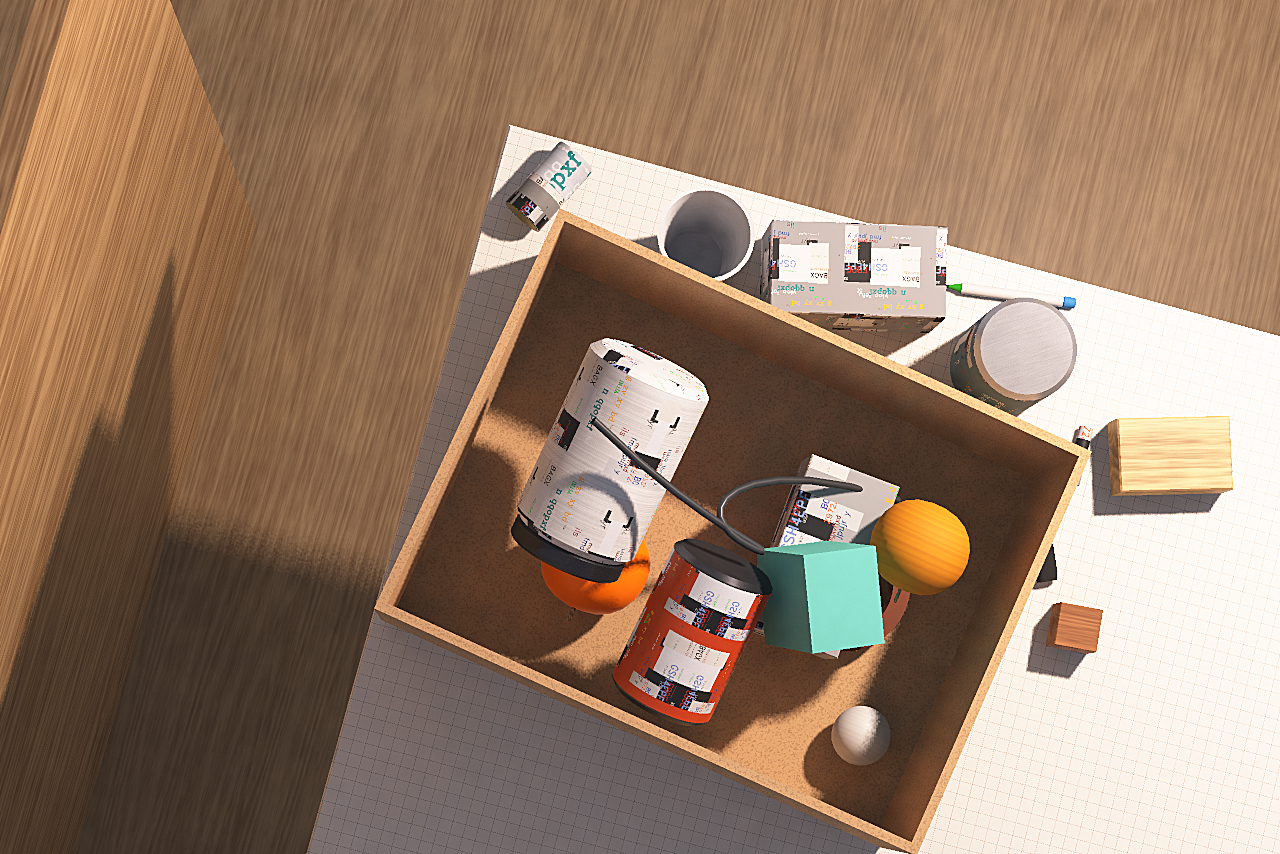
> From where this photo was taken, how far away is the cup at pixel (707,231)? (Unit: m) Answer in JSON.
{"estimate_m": 2.2}
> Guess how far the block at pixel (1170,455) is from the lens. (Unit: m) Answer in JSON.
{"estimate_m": 2.1}
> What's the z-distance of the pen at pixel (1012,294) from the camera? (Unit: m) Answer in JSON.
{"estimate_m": 2.2}
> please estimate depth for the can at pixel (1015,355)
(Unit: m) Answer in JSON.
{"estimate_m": 2.1}
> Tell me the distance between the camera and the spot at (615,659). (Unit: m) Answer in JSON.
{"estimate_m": 2.1}
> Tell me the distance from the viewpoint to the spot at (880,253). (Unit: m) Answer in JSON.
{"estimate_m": 2.1}
